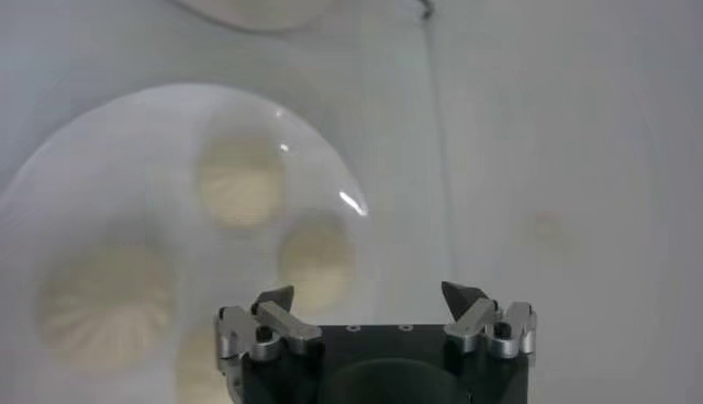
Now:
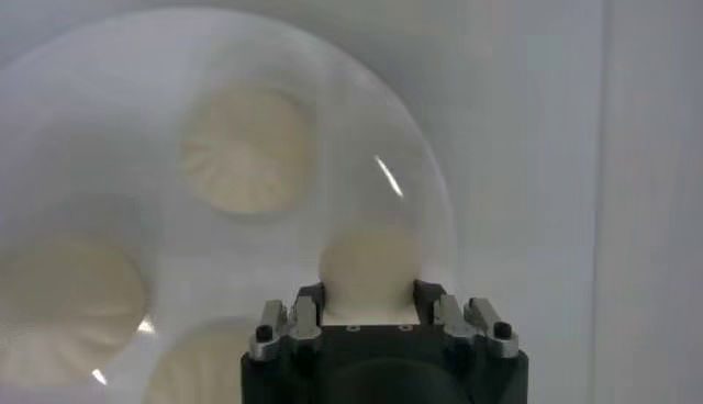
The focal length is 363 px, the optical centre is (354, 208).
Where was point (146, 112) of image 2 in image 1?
[168, 156]
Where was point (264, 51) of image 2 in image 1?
[248, 117]
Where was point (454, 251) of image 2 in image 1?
[373, 253]
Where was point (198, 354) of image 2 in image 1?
[210, 341]
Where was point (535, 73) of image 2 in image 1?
[404, 137]
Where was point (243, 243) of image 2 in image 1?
[238, 252]
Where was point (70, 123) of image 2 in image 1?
[112, 163]
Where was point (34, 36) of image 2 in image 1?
[80, 99]
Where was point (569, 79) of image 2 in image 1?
[423, 142]
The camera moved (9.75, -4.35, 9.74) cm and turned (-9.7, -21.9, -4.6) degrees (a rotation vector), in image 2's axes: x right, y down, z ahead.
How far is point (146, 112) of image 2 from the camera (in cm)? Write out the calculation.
Match in image 1: (168, 156)
Lens distortion: small
With the camera's turn undone = (168, 156) rotated by (9.7, 21.9, 4.6) degrees = (324, 91)
Disparity in x = 324 - 146 = 178 px
Pixels from centre = 324 - 354 = -30 px
Depth = (focal length * move right - pixels from centre * move ahead) / disparity = (363 * 9.75 - (-30) * 9.74) / 178 = (3539.25 - (-292.2)) / 178 = 3831.45 / 178 = 21.5 cm
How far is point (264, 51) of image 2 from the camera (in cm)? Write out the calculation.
Match in image 1: (248, 117)
Lens distortion: small
With the camera's turn undone = (248, 117) rotated by (9.7, 21.9, 4.6) degrees = (398, 49)
Disparity in x = 398 - 264 = 134 px
Pixels from centre = 398 - 354 = 44 px
Depth = (focal length * move right - pixels from centre * move ahead) / disparity = (363 * 9.75 - 44 * 9.74) / 134 = (3539.25 - 428.56) / 134 = 3110.69 / 134 = 23.2 cm
